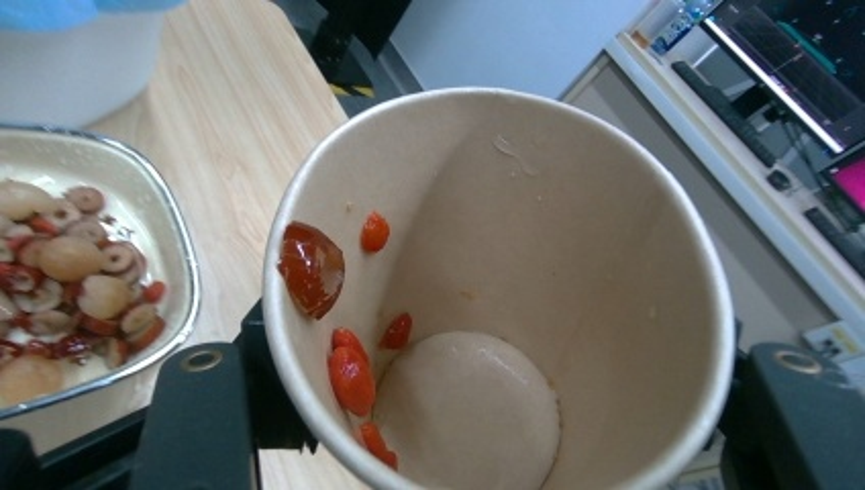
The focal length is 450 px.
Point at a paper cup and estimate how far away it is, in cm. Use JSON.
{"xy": [511, 266], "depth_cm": 15.0}
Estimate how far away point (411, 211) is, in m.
0.129
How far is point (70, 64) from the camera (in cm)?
31.1
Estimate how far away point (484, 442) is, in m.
0.140
